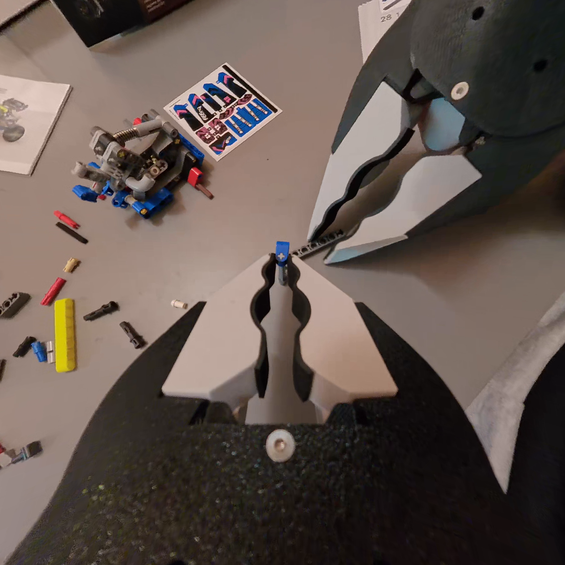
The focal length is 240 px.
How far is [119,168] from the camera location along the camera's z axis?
171 millimetres

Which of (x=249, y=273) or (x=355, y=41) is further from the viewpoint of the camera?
(x=355, y=41)

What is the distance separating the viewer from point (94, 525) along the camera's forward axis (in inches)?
1.57

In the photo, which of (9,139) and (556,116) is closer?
(556,116)

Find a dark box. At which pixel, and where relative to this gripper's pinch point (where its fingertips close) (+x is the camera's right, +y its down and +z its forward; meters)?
(116, 18), offset (-0.168, -0.253, 0.087)

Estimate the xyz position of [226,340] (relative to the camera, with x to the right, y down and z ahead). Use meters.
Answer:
(-0.019, 0.020, 0.080)

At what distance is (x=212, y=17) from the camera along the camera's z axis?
0.835 ft

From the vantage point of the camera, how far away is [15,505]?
160 mm

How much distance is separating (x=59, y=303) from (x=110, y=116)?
0.606 ft

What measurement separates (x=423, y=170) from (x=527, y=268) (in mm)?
140

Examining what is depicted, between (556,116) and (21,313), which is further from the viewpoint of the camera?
(21,313)

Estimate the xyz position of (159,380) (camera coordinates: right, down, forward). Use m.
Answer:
(-0.035, 0.028, 0.067)

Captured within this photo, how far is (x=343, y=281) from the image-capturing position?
18.5cm

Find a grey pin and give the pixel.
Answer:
(283,275)

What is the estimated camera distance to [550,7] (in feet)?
0.257

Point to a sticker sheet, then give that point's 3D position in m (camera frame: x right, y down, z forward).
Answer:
(223, 111), at (-0.057, -0.164, 0.227)

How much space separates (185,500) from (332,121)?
265 mm

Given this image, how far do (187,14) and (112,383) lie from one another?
375 mm

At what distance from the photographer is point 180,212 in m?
0.205

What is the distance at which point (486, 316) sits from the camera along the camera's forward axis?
17.5cm

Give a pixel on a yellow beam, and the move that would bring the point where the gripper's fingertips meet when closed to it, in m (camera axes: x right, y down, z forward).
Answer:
(64, 335), offset (-0.163, 0.054, 0.024)

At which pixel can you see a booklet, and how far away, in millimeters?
[27, 122], 230 millimeters
